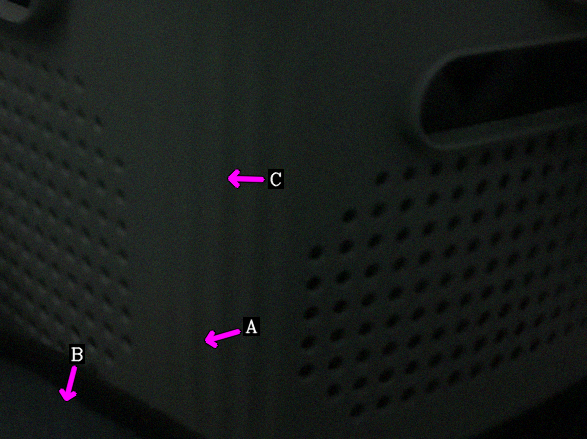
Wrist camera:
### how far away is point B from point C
0.145 m

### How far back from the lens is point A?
0.308 m

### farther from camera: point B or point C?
Point B

